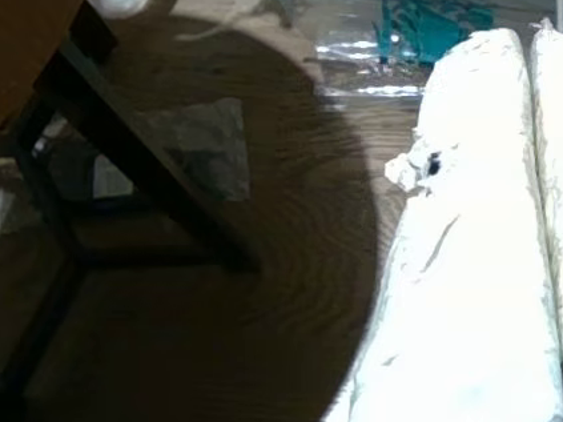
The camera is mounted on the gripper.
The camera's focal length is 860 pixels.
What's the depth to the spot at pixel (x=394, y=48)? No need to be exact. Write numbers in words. Seventy-six centimetres
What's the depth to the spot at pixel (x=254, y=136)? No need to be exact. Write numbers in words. Eighty-one centimetres
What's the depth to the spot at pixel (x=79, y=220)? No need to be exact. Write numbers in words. Eighty centimetres
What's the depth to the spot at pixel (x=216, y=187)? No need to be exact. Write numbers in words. Eighty-one centimetres
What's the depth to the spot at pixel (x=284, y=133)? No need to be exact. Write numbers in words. Eighty-one centimetres
